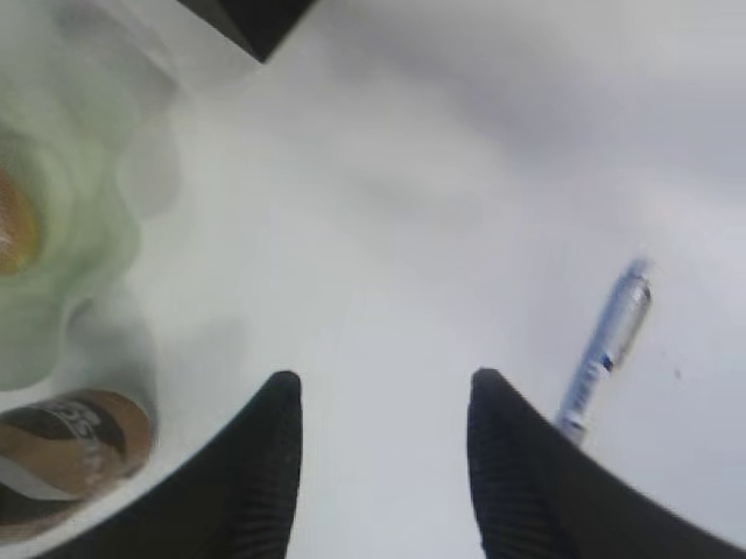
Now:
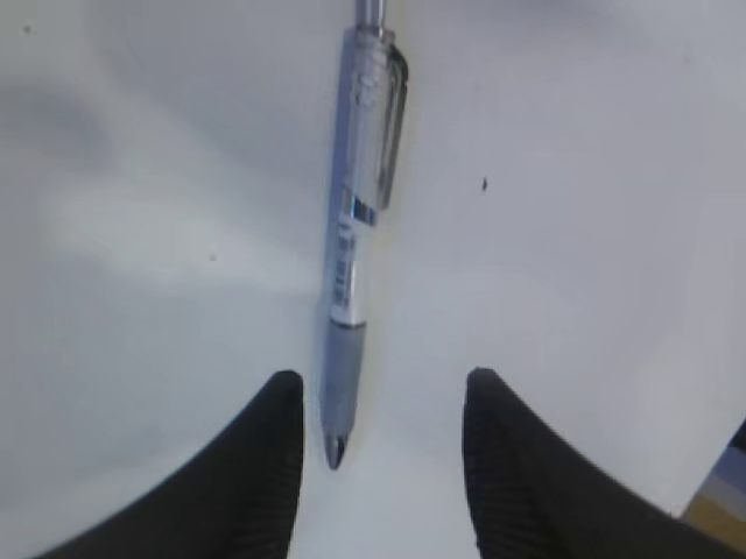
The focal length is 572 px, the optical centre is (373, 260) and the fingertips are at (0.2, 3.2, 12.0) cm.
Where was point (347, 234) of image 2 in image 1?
[593, 372]
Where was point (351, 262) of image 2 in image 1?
[591, 388]
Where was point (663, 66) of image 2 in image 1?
out of view
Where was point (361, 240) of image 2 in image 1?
[601, 378]
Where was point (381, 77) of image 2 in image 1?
[639, 300]
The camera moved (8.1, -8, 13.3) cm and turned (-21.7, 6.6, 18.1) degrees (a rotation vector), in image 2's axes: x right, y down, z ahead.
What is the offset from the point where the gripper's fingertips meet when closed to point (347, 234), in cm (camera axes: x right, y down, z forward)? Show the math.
Same point in image 1: (593, 372)
Lens distortion: small
Without the rotation = (593, 372) rotated by (21.7, -6.6, -18.1) degrees = (513, 93)
Shift in x = 513 - 347 = 166 px
Pixels from centre = 513 - 373 = 140 px
Depth = (focal length · move right - pixels from centre · move ahead) / shift = (572 · 8.1 - 140 · 13.3) / 166 = (4633.2 - 1862) / 166 = 2771.2 / 166 = 16.7 cm
Right of the camera = (x - centre x) · depth / focal length = (347 - 373) · 16.7 / 572 = -0.8 cm
Down from the camera = (y - centre y) · depth / focal length = (234 - 260) · 16.7 / 572 = -0.8 cm
From the fingertips = (right, down, depth) - fingertips = (-0.8, -0.8, 16.7) - (0.2, 3.2, 12.0) = (-1.0, -4.0, 4.7) cm
Between the fingers? no
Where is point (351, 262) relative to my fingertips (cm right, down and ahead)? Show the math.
Same point in image 1: (591, 388)
Lens distortion: small
Without the rotation = (591, 388) rotated by (21.7, -6.6, -18.1) degrees = (514, 109)
Shift in x = 514 - 351 = 163 px
Pixels from centre = 514 - 373 = 141 px
Depth = (focal length · move right - pixels from centre · move ahead) / shift = (572 · 8.1 - 141 · 13.3) / 163 = (4633.2 - 1875.3) / 163 = 2757.9 / 163 = 16.9 cm
Right of the camera = (x - centre x) · depth / focal length = (351 - 373) · 16.9 / 572 = -0.6 cm
Down from the camera = (y - centre y) · depth / focal length = (262 - 260) · 16.9 / 572 = 0.1 cm
From the fingertips = (right, down, depth) - fingertips = (-0.6, 0.1, 16.9) - (0.2, 3.2, 12.0) = (-0.8, -3.1, 4.9) cm
Between the fingers? no
